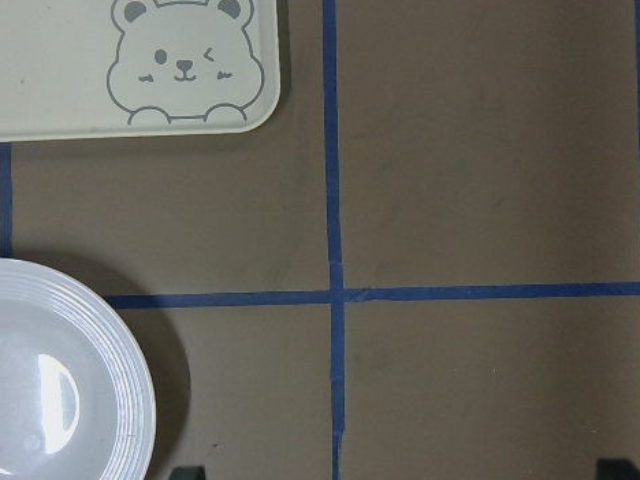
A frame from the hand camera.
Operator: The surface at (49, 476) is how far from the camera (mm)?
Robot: 479 mm.
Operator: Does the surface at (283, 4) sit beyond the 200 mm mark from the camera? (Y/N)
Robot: Y.
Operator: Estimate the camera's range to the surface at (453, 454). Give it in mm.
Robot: 479 mm.
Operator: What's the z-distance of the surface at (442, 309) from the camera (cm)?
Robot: 48.0 cm.
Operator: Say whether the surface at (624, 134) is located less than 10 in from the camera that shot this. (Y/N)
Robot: N.
